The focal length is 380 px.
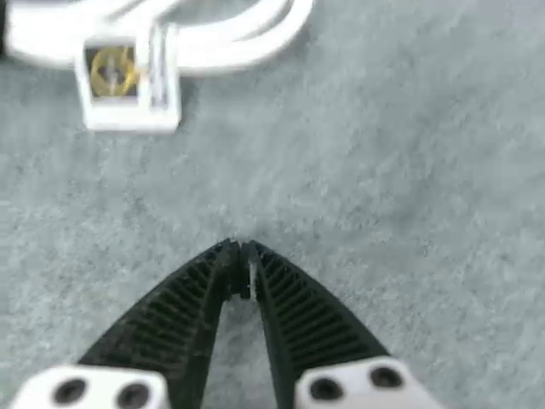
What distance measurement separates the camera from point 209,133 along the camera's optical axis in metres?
0.14

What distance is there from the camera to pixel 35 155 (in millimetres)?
132

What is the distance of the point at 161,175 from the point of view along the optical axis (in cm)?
13.9

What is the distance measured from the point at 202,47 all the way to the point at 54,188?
0.07 meters

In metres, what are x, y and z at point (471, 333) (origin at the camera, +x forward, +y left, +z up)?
(0.165, -0.082, -0.055)

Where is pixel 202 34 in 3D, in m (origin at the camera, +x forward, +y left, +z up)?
(0.137, 0.027, 0.060)

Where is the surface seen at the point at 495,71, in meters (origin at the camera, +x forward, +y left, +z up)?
(0.165, -0.092, 0.057)

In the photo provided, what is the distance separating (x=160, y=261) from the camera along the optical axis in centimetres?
13.9

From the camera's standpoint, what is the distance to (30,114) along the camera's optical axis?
131mm

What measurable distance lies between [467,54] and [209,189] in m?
0.12

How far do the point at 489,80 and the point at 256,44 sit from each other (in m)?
0.10

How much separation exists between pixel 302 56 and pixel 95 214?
96 millimetres

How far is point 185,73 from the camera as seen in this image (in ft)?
0.46

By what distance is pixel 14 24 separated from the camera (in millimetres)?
126

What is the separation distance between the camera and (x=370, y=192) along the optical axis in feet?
0.51

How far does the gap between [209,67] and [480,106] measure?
0.11 meters

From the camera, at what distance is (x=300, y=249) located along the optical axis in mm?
149

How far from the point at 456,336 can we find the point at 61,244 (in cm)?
15.9
